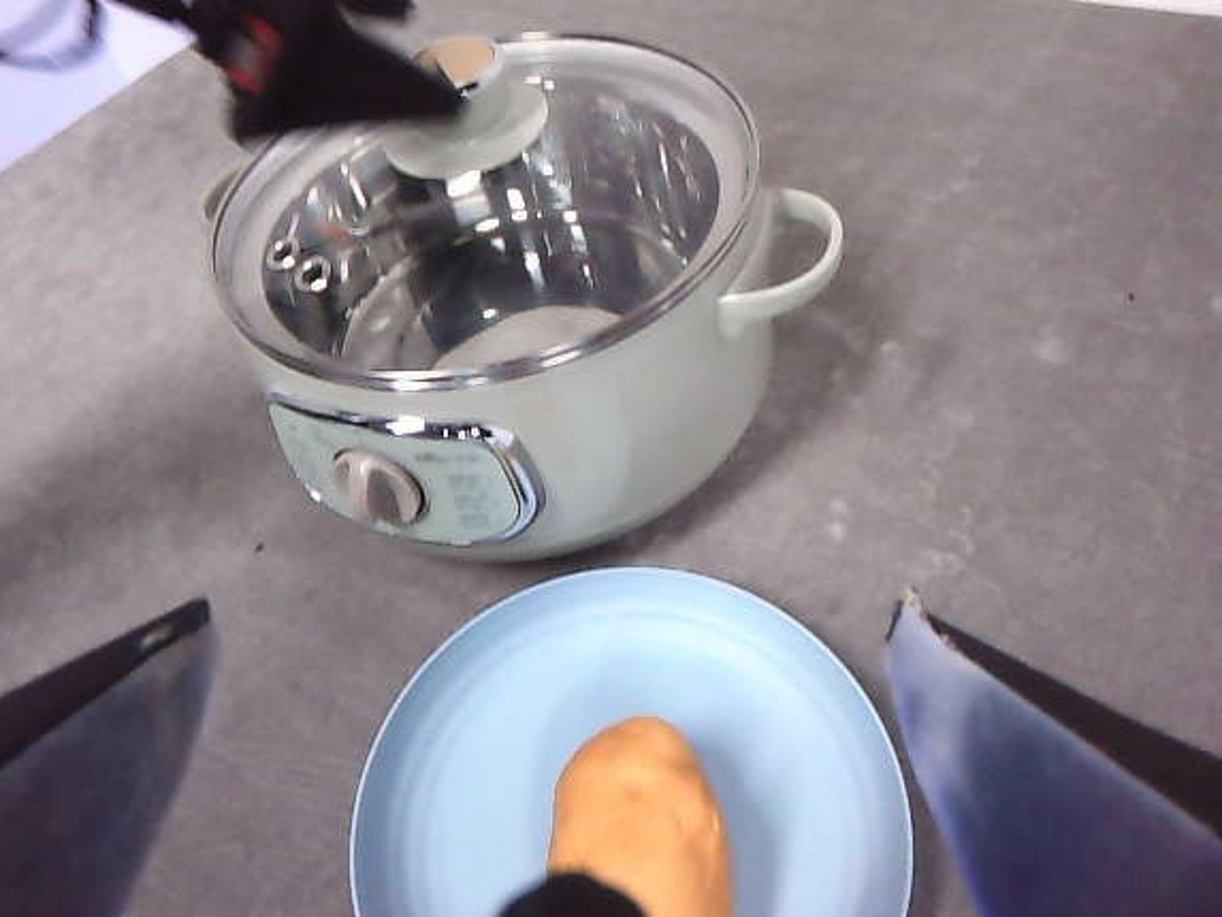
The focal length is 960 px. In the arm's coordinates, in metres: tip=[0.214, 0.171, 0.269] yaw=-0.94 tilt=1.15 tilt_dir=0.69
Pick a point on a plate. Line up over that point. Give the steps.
Plate: pixel (500, 787)
Where the gripper would land: below the picture
Error right in the picture ~ -0.054 m
Error up in the picture ~ 0.091 m
Picture right, in the arm's axes = (cos(yaw), sin(yaw)) = (cos(-0.94), sin(-0.94)) = (0.590, -0.808)
Picture up, in the arm's axes = (-sin(yaw), cos(yaw)) = (0.808, 0.590)
Move = error right * picture right + error up * picture up = -0.054 * (0.590, -0.808) + 0.091 * (0.808, 0.590) = (0.042, 0.097) m
Goal = tip + move = (0.214, 0.171) + (0.042, 0.097) = (0.256, 0.268) m
Length of the move = sqrt(0.042**2 + 0.097**2) = 0.106 m
Lined up already (within 0.02 m)? 0.106 >= 0.02, so no
